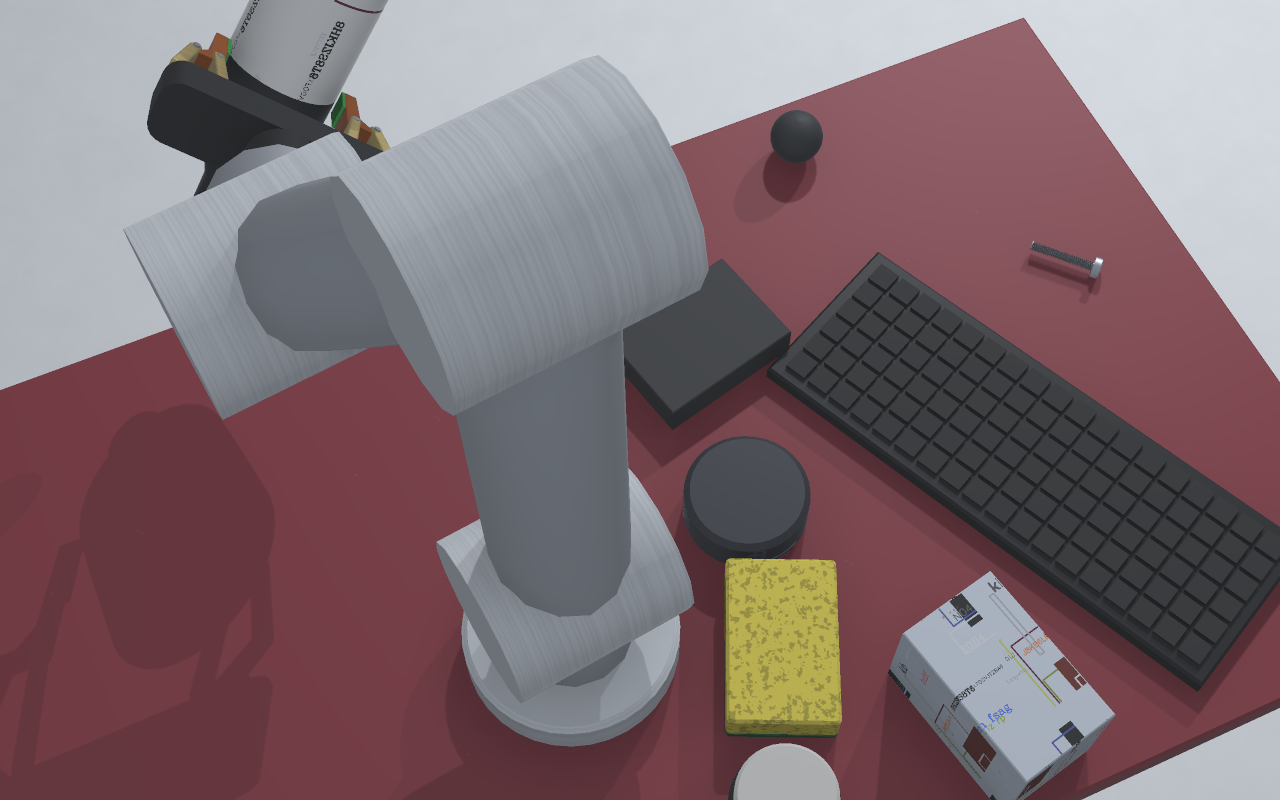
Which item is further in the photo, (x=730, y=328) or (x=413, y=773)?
(x=730, y=328)

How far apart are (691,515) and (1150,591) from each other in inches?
12.03

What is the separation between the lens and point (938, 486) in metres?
1.156

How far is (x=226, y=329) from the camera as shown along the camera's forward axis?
31.91 inches

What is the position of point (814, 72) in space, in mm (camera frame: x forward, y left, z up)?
(2372, -244, 457)

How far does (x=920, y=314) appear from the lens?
3.992ft

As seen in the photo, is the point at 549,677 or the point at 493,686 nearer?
the point at 549,677

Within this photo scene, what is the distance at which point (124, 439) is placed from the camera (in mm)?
1193

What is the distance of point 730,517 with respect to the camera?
3.686ft

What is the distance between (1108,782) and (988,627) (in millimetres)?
140

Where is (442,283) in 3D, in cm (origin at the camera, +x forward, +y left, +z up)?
(63.3, 7.4, 4.3)

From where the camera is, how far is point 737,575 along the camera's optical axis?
1.108 meters

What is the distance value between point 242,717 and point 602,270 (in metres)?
0.565

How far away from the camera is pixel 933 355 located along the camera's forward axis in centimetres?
120.4

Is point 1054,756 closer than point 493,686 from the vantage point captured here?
Yes

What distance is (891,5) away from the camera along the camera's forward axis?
7.962ft

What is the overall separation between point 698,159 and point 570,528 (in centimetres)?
51.5
